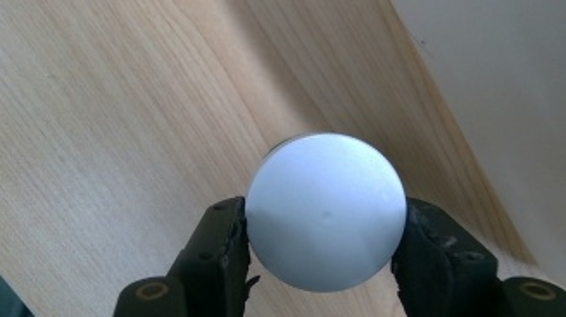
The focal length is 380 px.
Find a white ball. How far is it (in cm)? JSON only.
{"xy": [325, 211], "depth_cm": 8.8}
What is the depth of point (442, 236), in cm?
7.9
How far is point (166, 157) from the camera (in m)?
0.14
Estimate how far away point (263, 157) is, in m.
0.14
